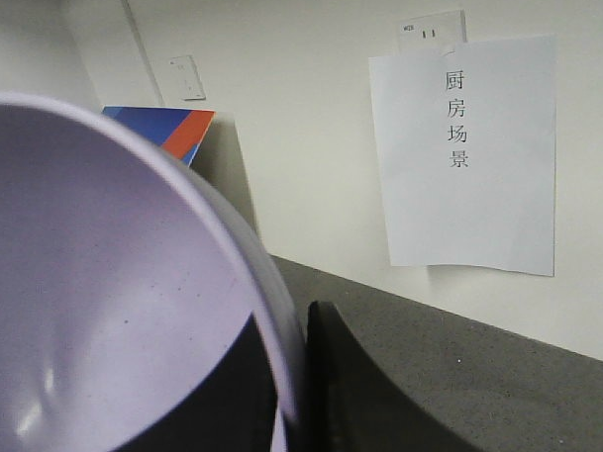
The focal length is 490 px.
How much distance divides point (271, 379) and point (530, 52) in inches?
21.40

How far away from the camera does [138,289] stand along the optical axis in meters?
0.165

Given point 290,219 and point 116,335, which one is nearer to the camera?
point 116,335

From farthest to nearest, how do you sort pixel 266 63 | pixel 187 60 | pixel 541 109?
pixel 187 60 → pixel 266 63 → pixel 541 109

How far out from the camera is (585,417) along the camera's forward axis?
57.6 cm

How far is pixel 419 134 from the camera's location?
0.630 meters

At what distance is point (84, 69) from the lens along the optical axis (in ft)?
4.357

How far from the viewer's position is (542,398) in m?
0.613

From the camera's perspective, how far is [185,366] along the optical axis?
161 millimetres

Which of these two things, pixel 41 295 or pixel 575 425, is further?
pixel 575 425

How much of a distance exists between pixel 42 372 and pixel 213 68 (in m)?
0.850

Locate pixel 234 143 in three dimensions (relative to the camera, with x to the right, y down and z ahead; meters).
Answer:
(-0.140, -0.171, 1.008)

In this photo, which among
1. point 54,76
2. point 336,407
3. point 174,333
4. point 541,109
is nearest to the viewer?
point 336,407

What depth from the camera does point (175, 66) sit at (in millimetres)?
1021

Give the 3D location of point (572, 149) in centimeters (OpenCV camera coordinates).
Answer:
(29.7, -8.4, 54.2)

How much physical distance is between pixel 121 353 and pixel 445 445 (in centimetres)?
13.2

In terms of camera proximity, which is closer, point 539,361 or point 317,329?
point 317,329

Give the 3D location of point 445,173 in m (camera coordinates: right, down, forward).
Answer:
(0.187, -0.069, 0.639)

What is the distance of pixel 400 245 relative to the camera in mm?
712

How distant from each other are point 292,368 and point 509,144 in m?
0.564

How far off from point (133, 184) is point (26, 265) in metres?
0.051

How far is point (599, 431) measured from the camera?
556 mm

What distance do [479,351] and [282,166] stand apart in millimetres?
469
